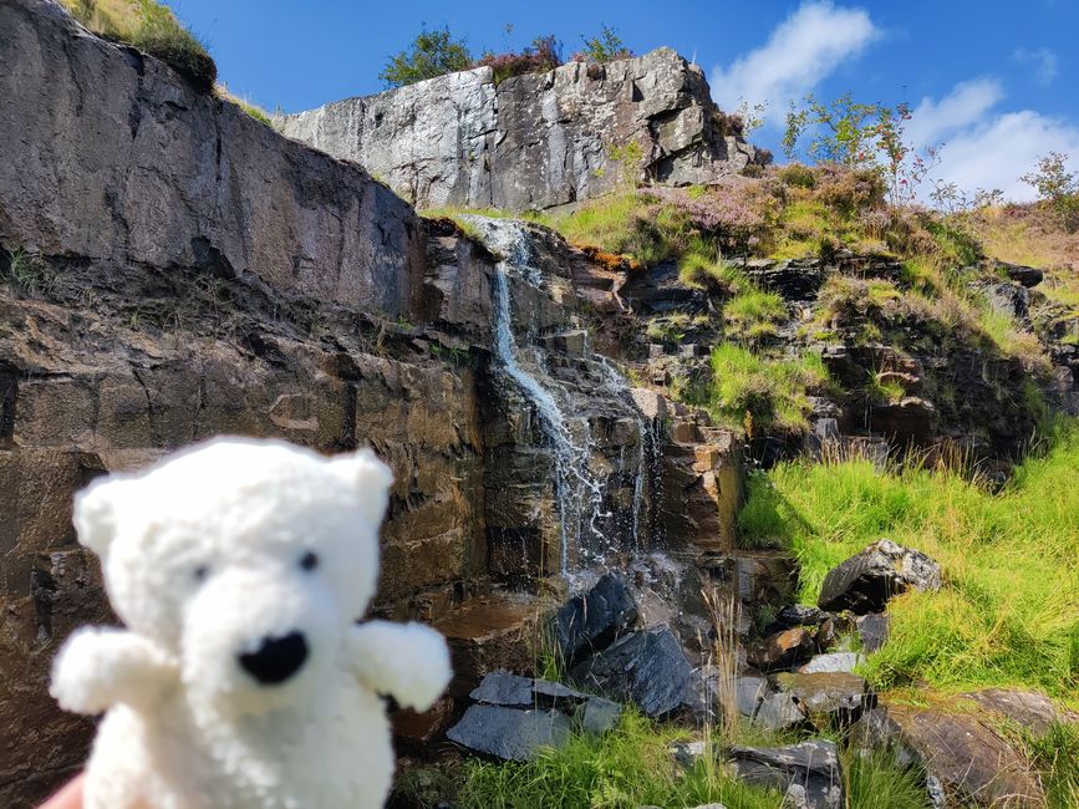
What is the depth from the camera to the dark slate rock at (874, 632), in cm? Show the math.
Edges: (872, 613), (872, 652)
Physical span across the view ≈ 28.0 cm
Span in pixels = 652 − 613 = 39 px
Focal length ≈ 700 px
Distance = focal length × physical span ÷ span in pixels = 700 × 28.0 ÷ 39 = 502.6 cm
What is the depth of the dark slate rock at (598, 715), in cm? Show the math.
Edges: (580, 715), (621, 715)
Physical span across the view ≈ 19.4 cm
Span in pixels = 621 − 580 = 41 px
Distance = focal length × physical span ÷ span in pixels = 700 × 19.4 ÷ 41 = 331.2 cm
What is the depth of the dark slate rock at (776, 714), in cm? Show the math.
Edges: (754, 717), (805, 716)
Physical span across the view ≈ 26.4 cm
Span in pixels = √((805 − 754)² + (717 − 716)²) = 51 px
Distance = focal length × physical span ÷ span in pixels = 700 × 26.4 ÷ 51 = 362.4 cm
